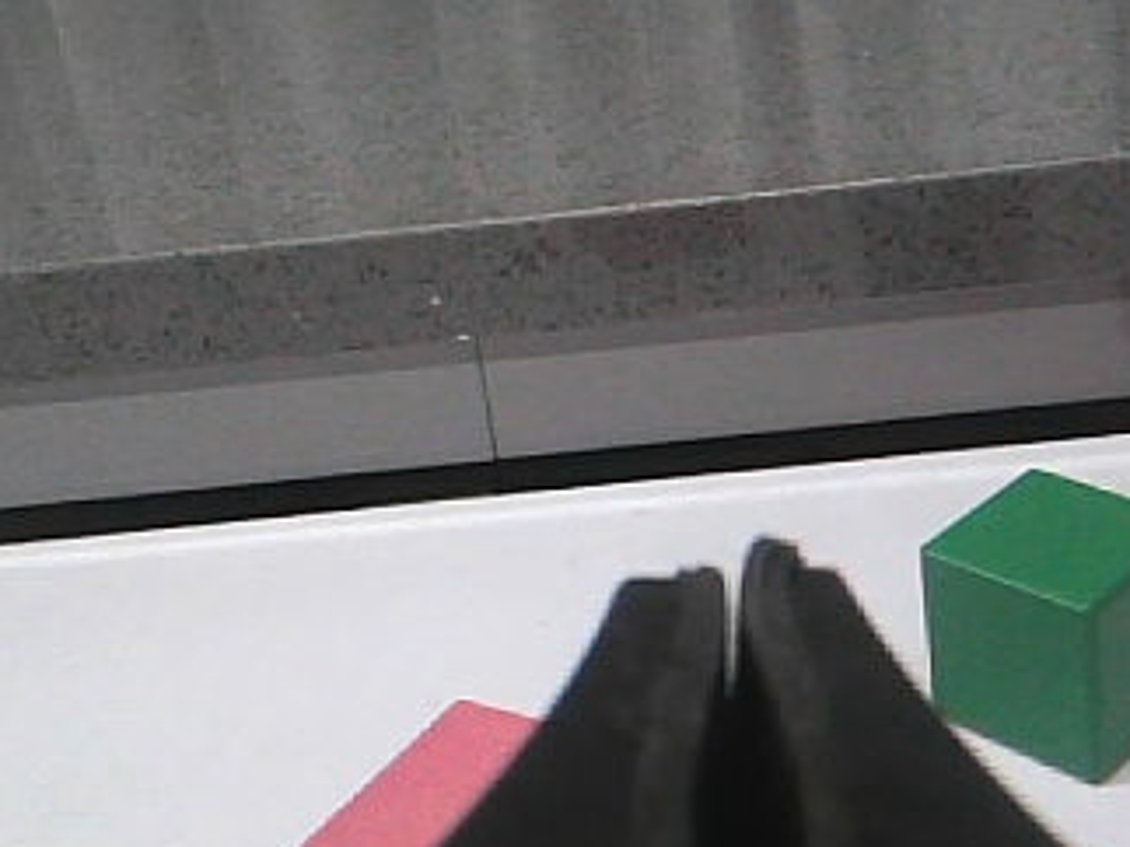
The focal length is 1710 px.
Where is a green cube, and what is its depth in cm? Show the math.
Pixel: (1061, 582)
Opposite edges: (1018, 746), (1103, 490)
Apparent size = √((1103 - 1018)² + (746 - 490)²) = 270 px
Actual size ≈ 6.6 cm
Depth = focal length × actual size / apparent size = 1710 × 6.6 / 270 = 41.8 cm
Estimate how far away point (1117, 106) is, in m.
0.57
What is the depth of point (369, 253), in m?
0.54
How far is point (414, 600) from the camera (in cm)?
51.8
